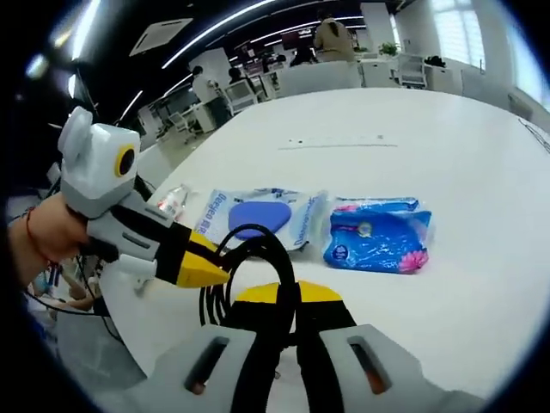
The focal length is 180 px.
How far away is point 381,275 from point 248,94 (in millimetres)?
3083

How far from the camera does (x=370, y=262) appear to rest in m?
0.18

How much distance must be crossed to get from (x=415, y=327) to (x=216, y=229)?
1.040 feet

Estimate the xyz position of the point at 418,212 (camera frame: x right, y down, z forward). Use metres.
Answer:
(0.159, 0.013, 0.173)

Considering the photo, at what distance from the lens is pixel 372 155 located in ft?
1.06

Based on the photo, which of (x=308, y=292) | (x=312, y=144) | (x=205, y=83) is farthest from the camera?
(x=205, y=83)

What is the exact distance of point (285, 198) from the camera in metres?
0.30

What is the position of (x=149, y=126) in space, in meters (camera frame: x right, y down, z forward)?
(-3.853, -2.101, 3.772)

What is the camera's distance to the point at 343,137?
1.329 ft

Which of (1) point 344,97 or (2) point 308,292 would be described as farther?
(1) point 344,97

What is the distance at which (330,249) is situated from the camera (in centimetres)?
20.1

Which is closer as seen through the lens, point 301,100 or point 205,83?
point 301,100

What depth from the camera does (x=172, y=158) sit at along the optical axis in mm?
3363

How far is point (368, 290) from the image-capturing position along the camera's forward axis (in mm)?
165

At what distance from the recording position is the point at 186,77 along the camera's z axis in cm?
382.8

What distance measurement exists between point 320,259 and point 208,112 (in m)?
4.21

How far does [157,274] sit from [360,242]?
0.692ft

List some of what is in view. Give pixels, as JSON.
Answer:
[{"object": "black cable", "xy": [249, 255]}]
